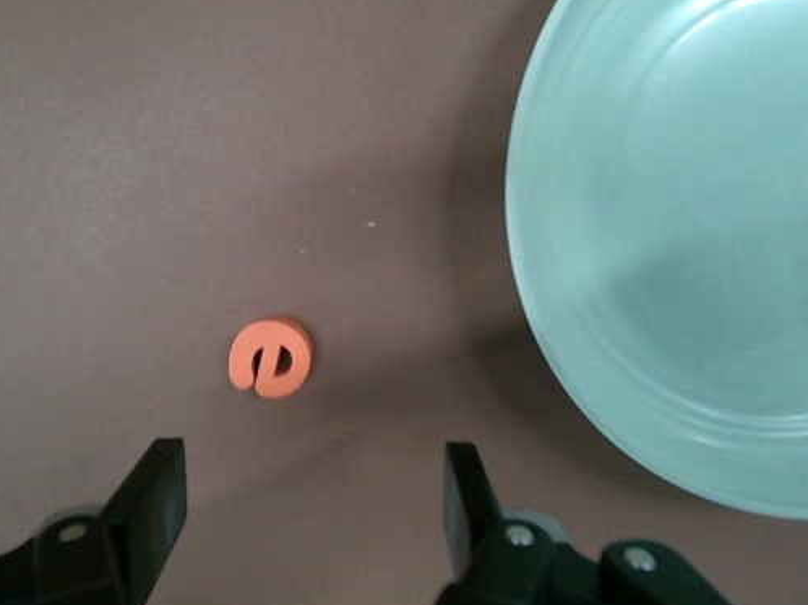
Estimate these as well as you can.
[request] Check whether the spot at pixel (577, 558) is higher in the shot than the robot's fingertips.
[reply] No.
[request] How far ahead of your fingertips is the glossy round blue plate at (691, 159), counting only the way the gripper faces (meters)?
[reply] Something like 0.037 meters.
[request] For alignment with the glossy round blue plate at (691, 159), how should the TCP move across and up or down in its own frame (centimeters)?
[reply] Move the gripper 11.3 centimeters right and 8.1 centimeters up.
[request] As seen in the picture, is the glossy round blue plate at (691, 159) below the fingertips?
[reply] No.
